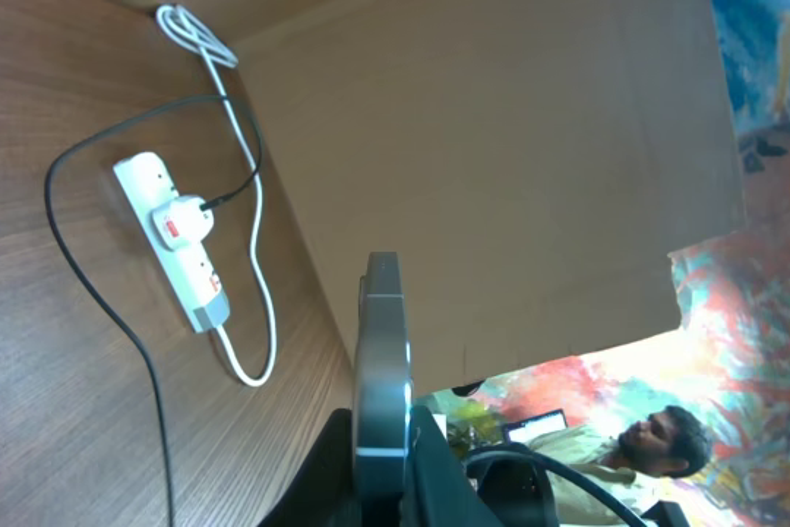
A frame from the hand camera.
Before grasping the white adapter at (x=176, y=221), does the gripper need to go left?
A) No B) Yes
B
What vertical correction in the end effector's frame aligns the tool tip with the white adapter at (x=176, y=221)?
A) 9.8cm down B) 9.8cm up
A
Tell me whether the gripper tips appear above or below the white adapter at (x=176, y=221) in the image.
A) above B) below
B
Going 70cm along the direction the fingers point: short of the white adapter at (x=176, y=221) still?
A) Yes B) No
B
